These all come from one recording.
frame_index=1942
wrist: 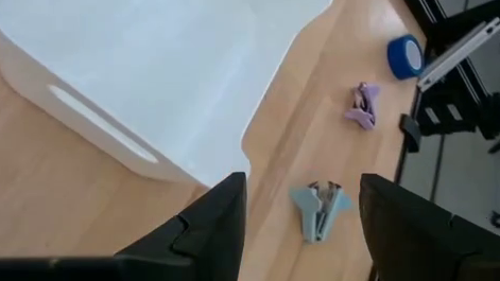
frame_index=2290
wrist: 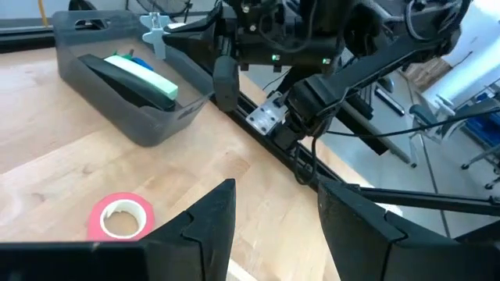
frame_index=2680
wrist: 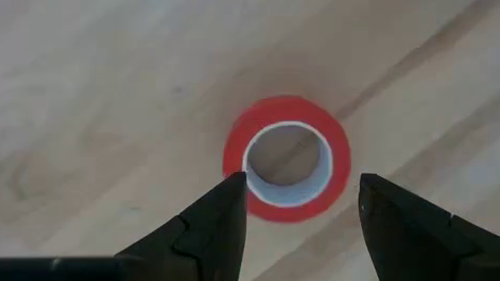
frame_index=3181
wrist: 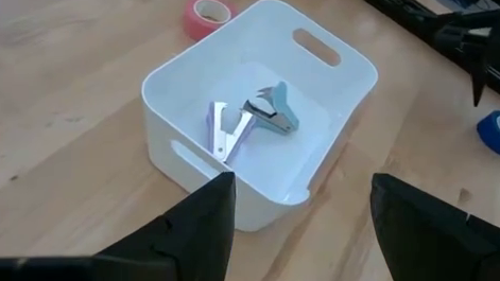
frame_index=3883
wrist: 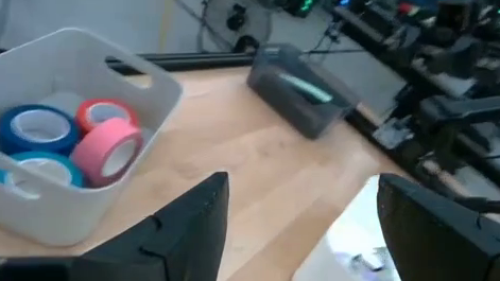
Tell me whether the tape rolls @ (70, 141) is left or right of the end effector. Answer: Left
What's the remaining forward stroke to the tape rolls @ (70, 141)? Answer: Approximately 20 centimetres
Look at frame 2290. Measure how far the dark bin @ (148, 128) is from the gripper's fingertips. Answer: Approximately 27 centimetres
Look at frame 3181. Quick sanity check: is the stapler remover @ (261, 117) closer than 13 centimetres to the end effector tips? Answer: No
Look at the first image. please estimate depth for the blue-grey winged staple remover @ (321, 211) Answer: Approximately 31 centimetres
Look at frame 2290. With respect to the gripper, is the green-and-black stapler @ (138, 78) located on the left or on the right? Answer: Left
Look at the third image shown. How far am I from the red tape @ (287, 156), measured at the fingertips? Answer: Approximately 8 centimetres
